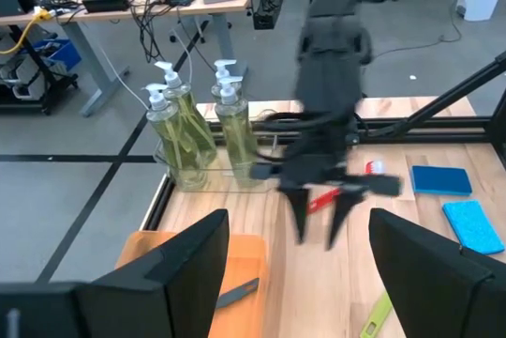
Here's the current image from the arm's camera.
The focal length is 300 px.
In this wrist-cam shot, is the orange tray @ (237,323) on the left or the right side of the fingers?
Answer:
Left.
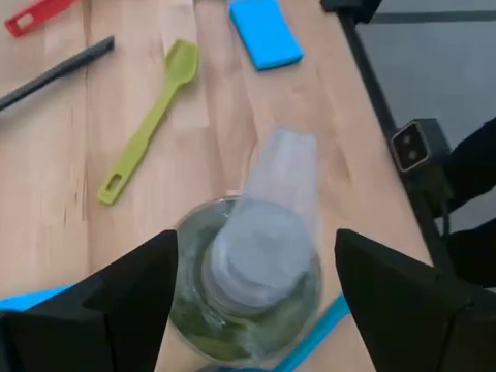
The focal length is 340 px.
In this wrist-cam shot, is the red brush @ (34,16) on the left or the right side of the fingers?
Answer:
Left.
